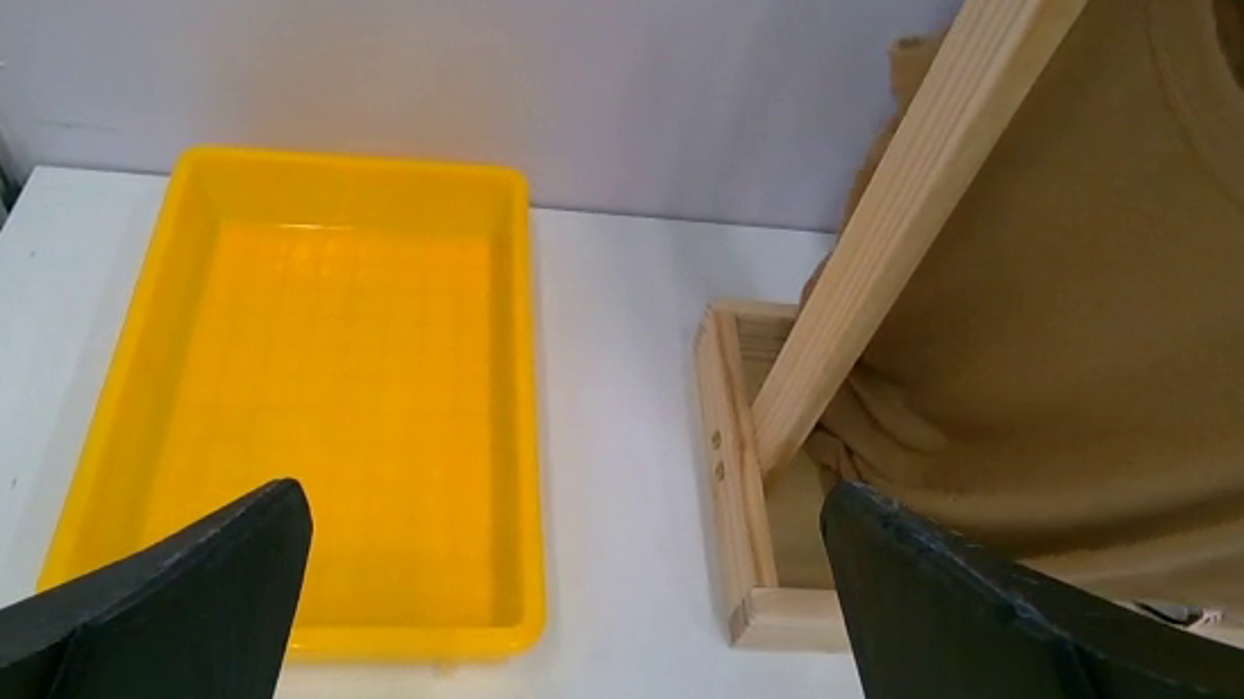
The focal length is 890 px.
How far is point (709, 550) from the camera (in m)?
0.557
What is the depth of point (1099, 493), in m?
0.411
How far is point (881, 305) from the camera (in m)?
0.419
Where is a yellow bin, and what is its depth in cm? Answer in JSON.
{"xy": [325, 332], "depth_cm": 61.5}
